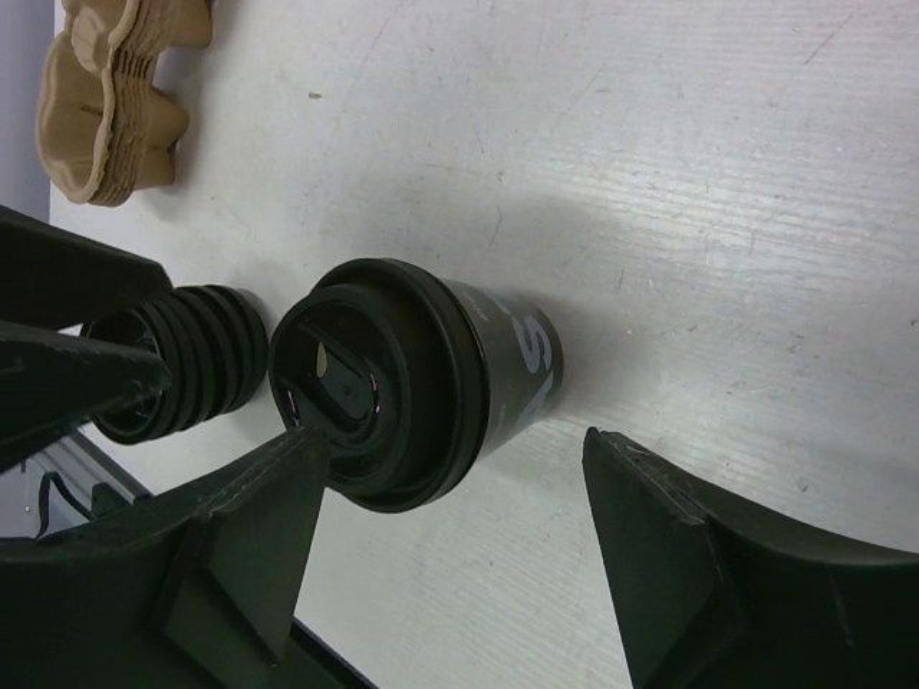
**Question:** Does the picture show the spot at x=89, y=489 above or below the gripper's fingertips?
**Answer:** below

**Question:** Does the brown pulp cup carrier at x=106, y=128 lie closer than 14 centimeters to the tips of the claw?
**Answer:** no

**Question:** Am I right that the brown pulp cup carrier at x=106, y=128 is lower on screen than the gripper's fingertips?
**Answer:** no

